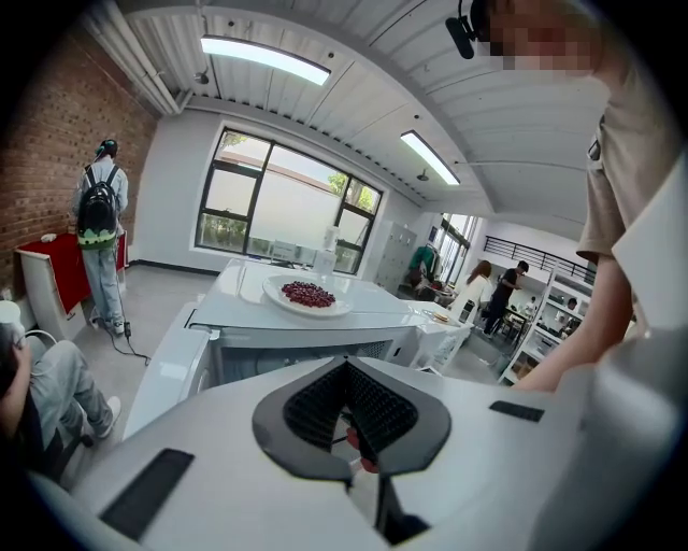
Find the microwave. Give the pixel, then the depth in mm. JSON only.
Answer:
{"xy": [248, 324], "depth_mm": 166}

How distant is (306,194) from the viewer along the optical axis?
119.08 inches

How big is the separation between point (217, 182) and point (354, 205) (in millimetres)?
2802

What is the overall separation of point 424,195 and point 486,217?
163.8 centimetres

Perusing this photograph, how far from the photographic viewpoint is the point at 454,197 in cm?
309.4

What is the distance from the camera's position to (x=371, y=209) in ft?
12.368

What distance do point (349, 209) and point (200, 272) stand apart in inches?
129.89

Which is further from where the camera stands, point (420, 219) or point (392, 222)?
point (420, 219)

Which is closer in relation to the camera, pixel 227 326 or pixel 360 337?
pixel 227 326

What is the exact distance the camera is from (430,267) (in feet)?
14.609

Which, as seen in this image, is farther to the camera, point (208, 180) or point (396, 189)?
point (396, 189)

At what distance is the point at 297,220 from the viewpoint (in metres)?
3.121

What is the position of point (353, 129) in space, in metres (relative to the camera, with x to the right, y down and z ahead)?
(0.162, -2.358, 2.058)

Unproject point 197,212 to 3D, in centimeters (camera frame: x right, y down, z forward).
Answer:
(-244.9, -110.1, 208.8)

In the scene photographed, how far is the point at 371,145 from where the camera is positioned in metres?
2.385

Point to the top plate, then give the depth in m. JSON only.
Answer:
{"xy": [283, 302], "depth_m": 0.217}

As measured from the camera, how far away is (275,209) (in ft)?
9.367

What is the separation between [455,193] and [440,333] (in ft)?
12.905

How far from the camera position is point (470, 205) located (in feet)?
9.248

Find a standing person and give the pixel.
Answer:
(101, 231)
